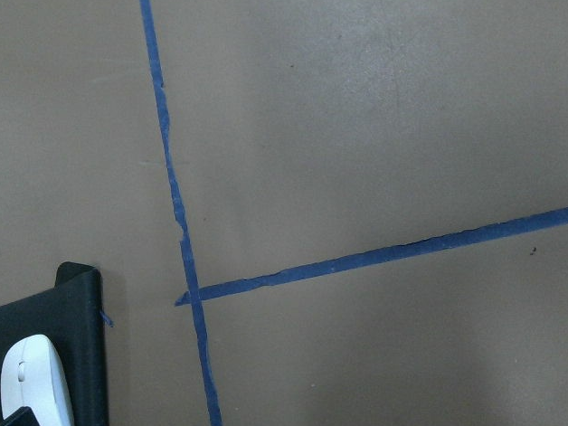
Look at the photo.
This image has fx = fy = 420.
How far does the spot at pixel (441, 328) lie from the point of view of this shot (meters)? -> roughly 0.284 m
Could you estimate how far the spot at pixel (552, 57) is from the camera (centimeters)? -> roughly 27.6 cm
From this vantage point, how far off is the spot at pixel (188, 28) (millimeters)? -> roughly 356 mm
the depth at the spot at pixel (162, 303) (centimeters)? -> roughly 34.5 cm
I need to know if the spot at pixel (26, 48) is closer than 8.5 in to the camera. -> no
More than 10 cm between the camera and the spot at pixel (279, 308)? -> yes
